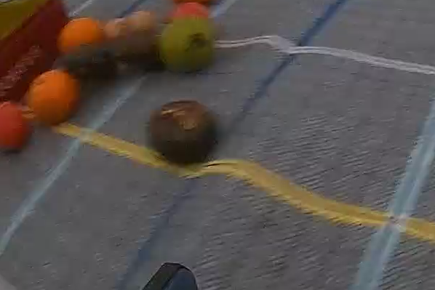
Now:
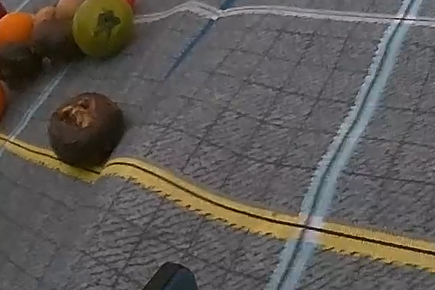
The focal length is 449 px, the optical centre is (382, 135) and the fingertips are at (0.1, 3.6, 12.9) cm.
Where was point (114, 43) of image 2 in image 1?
[200, 61]
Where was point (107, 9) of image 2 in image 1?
[197, 31]
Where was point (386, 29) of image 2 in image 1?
out of view
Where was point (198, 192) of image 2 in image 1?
[306, 194]
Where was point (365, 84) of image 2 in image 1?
[428, 121]
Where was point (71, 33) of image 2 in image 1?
[157, 47]
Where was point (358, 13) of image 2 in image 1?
[418, 65]
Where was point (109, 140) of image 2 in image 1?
[206, 143]
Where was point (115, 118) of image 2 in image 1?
[210, 126]
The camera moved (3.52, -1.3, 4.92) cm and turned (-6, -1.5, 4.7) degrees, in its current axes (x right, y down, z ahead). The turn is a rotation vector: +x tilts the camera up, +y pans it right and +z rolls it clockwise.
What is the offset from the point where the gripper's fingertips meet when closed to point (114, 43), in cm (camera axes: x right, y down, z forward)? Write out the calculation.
Match in image 1: (200, 61)
Lens distortion: too large to triangulate
Estimated depth ≈ 21.4 cm
Right of the camera ≈ -14.9 cm
Down from the camera ≈ -5.2 cm
From the fingertips = (right, down, depth) − fingertips = (-14.9, -5.2, 21.4) − (0.1, 3.6, 12.9) = (-15.0, -8.8, 8.5) cm
Between the fingers? no
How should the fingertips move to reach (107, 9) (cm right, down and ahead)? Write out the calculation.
Match in image 1: (197, 31)
Lens distortion: too large to triangulate
Estimated depth ≈ 20.6 cm
Right of the camera ≈ -15.2 cm
Down from the camera ≈ -7.0 cm
From the fingertips = (right, down, depth) − fingertips = (-15.2, -7.0, 20.6) − (0.1, 3.6, 12.9) = (-15.3, -10.6, 7.7) cm
Between the fingers? no
